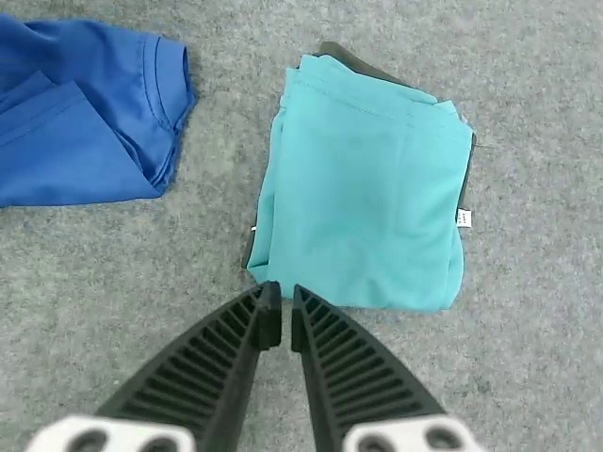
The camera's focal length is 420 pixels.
* **the surface at column 304, row 37–the folded teal shirt seen at column 367, row 180 distance:** 13.5 cm
* **depth order the surface at column 143, row 30 vs the surface at column 464, row 118 - farther:** the surface at column 464, row 118
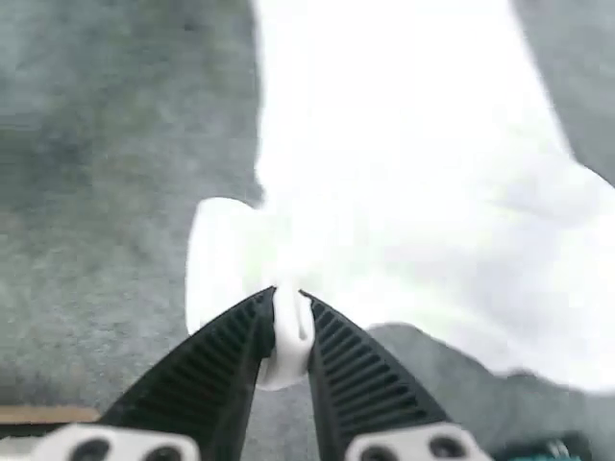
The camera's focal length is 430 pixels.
* **the surface at column 455, row 324–the white shirt seen at column 384, row 144 distance:** 12.1 cm
* **depth order the surface at column 540, row 414 vs the white shirt seen at column 384, row 144 - farther:** the surface at column 540, row 414
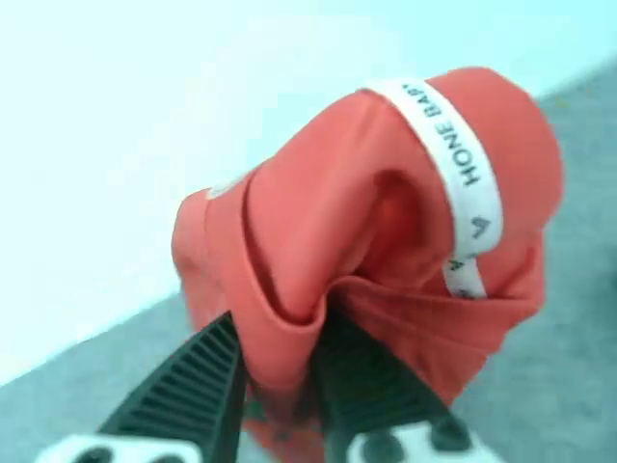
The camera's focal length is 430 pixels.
* **the surface at column 365, row 45–the surface at column 72, row 38 distance:** 28.5 cm
* **depth order the surface at column 72, row 38 vs the surface at column 169, row 112 - farther:** the surface at column 169, row 112
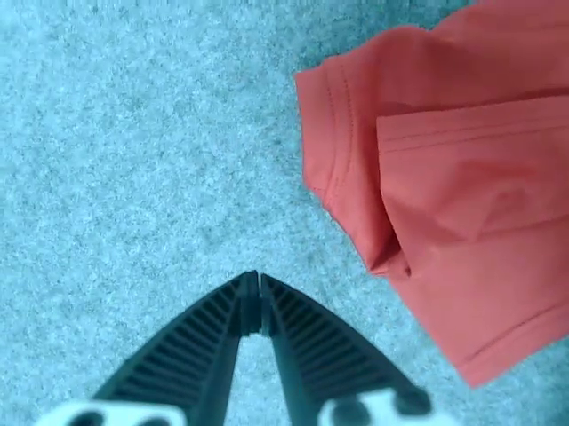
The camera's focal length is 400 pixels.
* **the shirt seen at column 462, row 204–the surface at column 536, row 194 distance:** 3.9 cm
* **depth order the surface at column 327, row 83 vs the surface at column 45, row 239 - farther:** the surface at column 45, row 239
